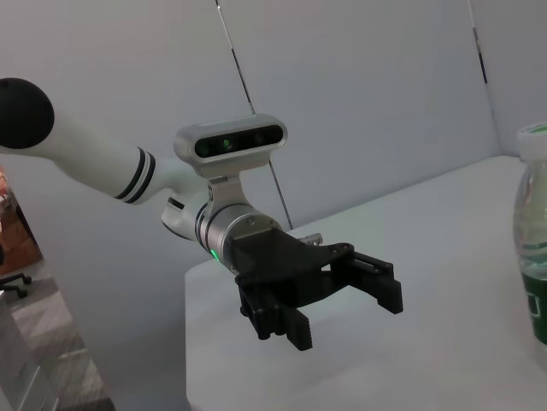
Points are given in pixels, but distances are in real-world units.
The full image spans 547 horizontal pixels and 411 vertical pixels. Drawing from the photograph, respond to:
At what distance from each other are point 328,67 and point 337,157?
0.506ft

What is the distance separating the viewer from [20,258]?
3.218 meters

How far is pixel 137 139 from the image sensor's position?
83.6 centimetres

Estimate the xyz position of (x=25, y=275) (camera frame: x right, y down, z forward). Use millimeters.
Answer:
(-1537, 414, 3165)

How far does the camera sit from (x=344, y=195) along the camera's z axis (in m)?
0.927

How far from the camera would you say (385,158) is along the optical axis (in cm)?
92.5

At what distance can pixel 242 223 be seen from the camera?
1.444 ft

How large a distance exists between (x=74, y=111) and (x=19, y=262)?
109.20 inches

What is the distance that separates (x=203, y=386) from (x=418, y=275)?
264mm

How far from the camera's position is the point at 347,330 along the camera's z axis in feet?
1.718

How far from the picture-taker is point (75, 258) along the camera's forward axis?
33.99 inches

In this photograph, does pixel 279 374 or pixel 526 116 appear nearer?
pixel 279 374

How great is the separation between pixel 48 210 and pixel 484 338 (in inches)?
26.90

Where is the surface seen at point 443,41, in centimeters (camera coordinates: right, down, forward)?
(28.0, -28.2, 89.1)

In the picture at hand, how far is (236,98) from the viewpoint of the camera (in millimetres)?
849

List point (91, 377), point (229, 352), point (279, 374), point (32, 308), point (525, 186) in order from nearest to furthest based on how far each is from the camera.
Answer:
point (525, 186) < point (279, 374) < point (229, 352) < point (91, 377) < point (32, 308)

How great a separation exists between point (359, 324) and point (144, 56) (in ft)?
1.765

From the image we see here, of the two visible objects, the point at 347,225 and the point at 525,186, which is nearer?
the point at 525,186

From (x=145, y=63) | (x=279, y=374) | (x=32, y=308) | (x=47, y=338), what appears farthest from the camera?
(x=32, y=308)

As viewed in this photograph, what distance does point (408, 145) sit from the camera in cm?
92.6

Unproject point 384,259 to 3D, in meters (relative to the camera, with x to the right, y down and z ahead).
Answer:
(0.134, 0.068, 0.661)

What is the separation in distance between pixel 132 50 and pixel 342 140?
0.372 m

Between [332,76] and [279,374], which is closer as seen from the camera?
[279,374]
